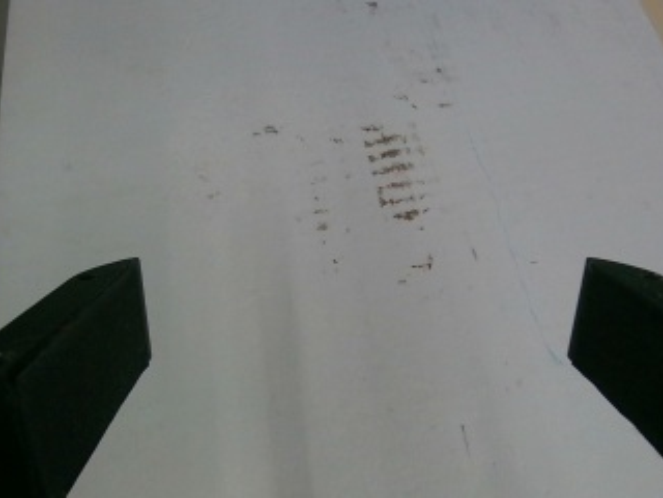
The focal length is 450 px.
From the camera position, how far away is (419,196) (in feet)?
0.96

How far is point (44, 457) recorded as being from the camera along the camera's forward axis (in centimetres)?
6.0

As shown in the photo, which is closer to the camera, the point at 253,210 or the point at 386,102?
the point at 253,210

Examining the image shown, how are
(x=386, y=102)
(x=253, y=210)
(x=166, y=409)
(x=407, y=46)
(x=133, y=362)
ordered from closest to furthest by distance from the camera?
(x=133, y=362), (x=166, y=409), (x=253, y=210), (x=386, y=102), (x=407, y=46)

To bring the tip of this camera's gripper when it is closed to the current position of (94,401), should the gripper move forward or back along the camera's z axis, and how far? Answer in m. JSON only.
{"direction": "back", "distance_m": 0.040}

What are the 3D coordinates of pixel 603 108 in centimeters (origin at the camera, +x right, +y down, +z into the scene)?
(20.7, -10.6, 34.6)

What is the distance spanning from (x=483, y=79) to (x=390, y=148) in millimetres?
101

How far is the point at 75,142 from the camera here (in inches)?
10.57

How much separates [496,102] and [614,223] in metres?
0.12

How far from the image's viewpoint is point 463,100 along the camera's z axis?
12.86 inches

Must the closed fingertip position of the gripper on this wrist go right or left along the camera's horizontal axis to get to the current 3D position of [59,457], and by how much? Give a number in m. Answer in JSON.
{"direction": "left", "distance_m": 0.045}

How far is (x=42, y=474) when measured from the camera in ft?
0.20

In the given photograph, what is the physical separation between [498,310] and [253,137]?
0.18 metres

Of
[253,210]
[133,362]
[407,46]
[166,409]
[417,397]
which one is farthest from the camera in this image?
[407,46]

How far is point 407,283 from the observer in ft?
0.88

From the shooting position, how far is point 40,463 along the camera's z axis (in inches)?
2.34

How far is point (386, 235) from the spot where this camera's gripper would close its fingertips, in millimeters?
168

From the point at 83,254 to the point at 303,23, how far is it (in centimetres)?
22.2

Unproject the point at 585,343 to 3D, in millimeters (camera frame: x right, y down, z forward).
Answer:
(52, 19, 94)

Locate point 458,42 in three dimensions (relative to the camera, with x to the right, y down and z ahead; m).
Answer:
(0.098, -0.159, 0.348)

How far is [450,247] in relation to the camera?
282 mm

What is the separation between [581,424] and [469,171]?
6.50 inches

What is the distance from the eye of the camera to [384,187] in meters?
0.29

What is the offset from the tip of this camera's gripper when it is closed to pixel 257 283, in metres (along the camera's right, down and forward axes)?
(-0.047, 0.013, 0.141)

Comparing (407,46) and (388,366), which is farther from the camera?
(407,46)

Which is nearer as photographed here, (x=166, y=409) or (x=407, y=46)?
(x=166, y=409)

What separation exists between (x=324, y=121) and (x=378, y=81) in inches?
2.14
